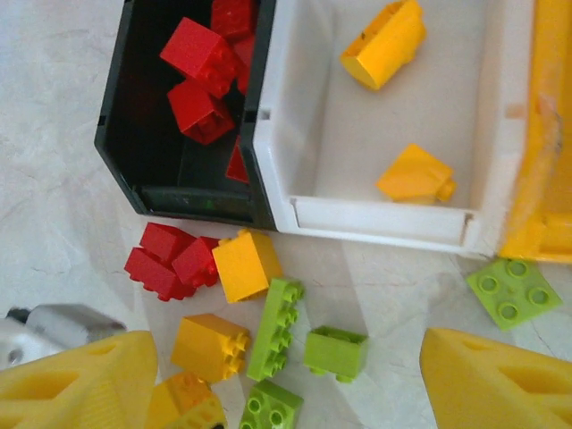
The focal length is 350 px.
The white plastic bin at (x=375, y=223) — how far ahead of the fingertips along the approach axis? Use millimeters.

105 millimeters

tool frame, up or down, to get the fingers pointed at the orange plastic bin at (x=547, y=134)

Up

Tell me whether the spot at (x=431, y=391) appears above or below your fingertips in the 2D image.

Below

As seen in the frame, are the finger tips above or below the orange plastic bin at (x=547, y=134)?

Below

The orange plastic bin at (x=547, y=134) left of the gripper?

No

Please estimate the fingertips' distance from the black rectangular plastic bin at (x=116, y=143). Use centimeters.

20.5 centimeters

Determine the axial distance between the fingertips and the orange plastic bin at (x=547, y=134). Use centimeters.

6.5 centimeters

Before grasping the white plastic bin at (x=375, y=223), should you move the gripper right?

Yes

